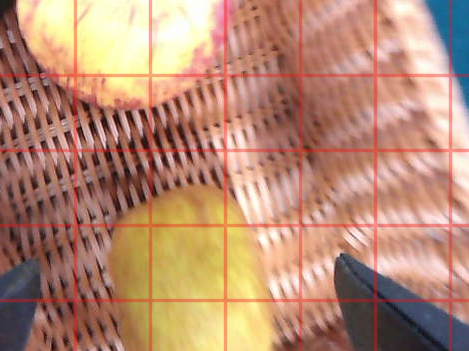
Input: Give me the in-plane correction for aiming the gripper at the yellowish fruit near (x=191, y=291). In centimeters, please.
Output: Left: 0.0 cm and down: 1.4 cm.
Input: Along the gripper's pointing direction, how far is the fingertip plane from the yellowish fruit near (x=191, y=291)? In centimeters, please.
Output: 0.9 cm.
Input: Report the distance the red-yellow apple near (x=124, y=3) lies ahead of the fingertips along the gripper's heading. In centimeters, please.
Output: 3.0 cm.
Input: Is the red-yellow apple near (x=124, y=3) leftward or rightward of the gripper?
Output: Left.
